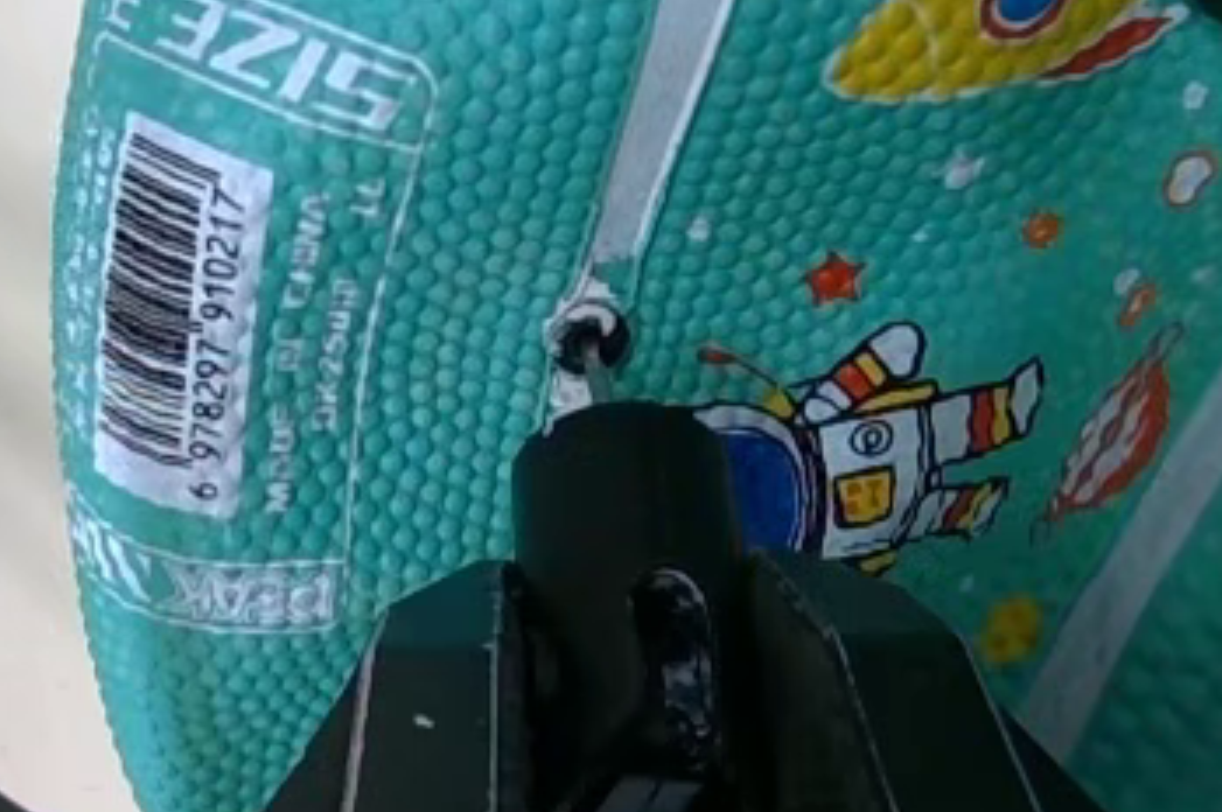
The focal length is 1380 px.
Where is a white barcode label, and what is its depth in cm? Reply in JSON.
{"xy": [239, 302], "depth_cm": 10.9}
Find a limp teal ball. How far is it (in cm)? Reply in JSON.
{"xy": [1062, 348], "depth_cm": 11.4}
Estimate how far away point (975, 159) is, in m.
0.11
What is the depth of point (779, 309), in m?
0.12
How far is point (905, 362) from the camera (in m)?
0.12
